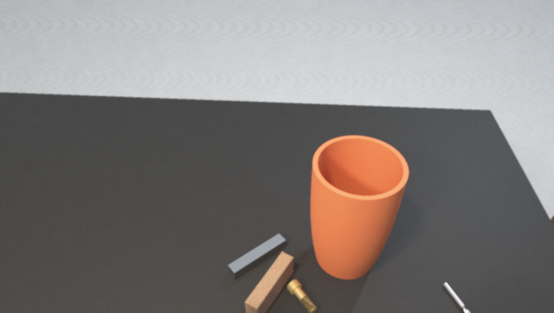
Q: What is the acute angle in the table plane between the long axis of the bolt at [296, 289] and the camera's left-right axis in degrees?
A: ~56 deg.
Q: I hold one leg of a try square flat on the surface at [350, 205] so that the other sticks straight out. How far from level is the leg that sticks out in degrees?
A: ~0 deg.
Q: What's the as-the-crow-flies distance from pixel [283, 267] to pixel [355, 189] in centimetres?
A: ~10.3 cm.
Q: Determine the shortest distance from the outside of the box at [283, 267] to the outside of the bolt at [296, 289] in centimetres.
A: ~0.5 cm.
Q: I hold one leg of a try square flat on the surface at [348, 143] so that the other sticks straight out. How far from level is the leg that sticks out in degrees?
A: ~0 deg.
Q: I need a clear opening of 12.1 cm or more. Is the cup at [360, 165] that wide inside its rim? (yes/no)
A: No.
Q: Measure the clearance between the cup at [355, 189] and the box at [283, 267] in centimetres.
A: ~2.3 cm.
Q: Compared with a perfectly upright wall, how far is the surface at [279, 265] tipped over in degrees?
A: ~90 deg.
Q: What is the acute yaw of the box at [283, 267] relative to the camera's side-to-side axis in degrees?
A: ~58 deg.
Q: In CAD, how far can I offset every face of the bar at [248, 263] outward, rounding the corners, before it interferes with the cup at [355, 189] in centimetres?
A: ~2.8 cm.
